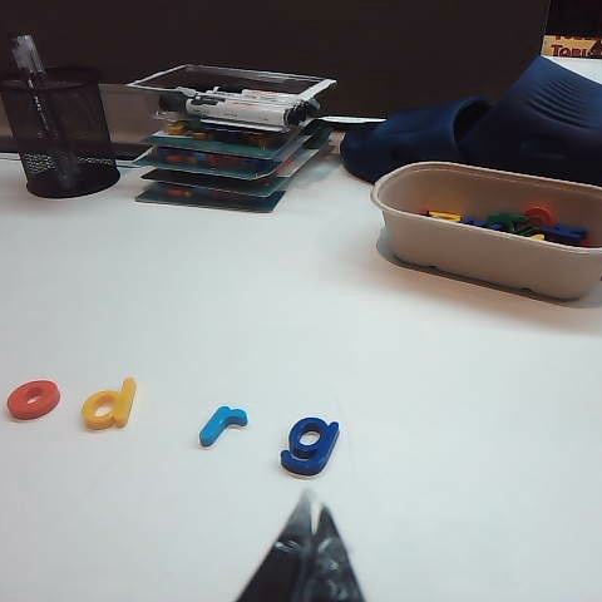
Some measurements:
gripper pushed 17 cm where it points... still short of the blue slipper at (563, 126)? Yes or no? -> Yes.
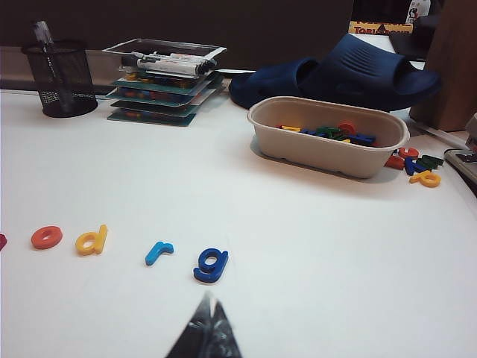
gripper pushed 70 cm where it points... still short of the blue slipper at (360, 74)? Yes or no? -> No.
